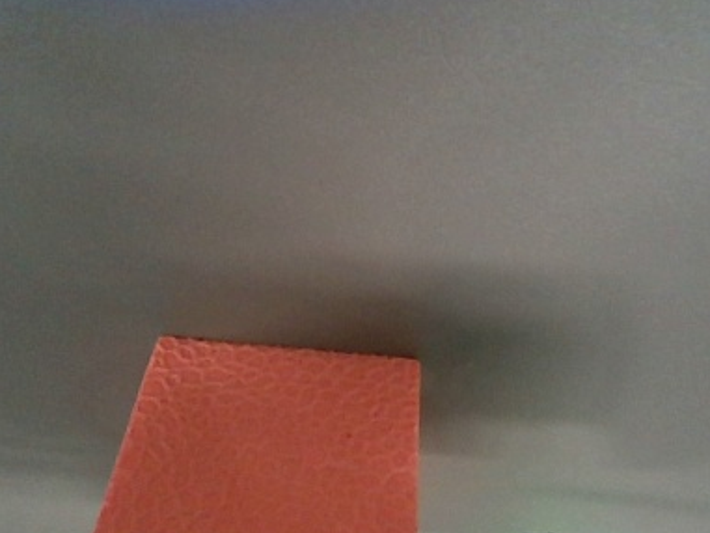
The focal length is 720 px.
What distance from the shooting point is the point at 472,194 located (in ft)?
0.431

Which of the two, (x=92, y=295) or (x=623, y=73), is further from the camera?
(x=92, y=295)

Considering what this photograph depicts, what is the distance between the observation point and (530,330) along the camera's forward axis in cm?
15.4

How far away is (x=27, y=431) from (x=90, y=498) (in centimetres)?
3.5

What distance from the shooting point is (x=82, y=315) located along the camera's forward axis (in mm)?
162

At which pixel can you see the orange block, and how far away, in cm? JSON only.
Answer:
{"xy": [261, 526], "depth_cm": 13.0}

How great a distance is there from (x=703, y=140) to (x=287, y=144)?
70 mm

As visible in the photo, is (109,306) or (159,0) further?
(109,306)

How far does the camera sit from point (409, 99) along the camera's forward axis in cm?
12.0

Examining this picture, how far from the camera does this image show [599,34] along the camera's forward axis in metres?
0.110

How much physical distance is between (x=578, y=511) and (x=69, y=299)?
147mm

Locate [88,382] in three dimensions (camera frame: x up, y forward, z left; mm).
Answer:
(-29, 179, 66)

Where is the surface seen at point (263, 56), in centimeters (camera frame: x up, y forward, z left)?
(3.4, 11.7, 1.5)

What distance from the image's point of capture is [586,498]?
19.7 centimetres

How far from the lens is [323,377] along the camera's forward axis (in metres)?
0.156

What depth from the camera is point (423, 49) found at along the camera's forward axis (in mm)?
114

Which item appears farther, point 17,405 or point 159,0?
point 17,405

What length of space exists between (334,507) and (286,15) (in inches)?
3.42
